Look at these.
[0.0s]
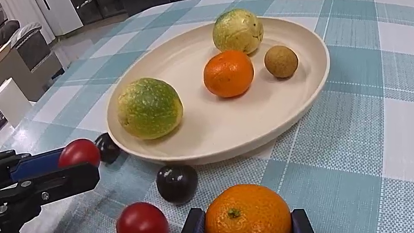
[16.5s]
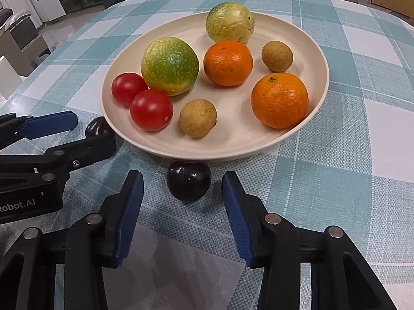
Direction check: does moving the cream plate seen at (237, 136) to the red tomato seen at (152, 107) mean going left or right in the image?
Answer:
Left
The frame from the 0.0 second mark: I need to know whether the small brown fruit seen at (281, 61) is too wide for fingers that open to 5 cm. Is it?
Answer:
No
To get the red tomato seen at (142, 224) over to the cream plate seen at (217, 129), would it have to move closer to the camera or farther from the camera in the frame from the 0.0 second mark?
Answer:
Farther
